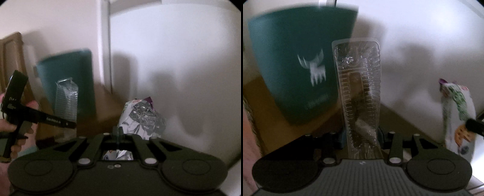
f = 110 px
less depth (the brown floor seen at (x=393, y=117) vs point (x=393, y=26)) ... Point (x=393, y=26)
closest between point (x=376, y=39) and the white wall seen at (x=423, y=37) ... The white wall seen at (x=423, y=37)
measured depth of point (x=407, y=96) ... 21 inches
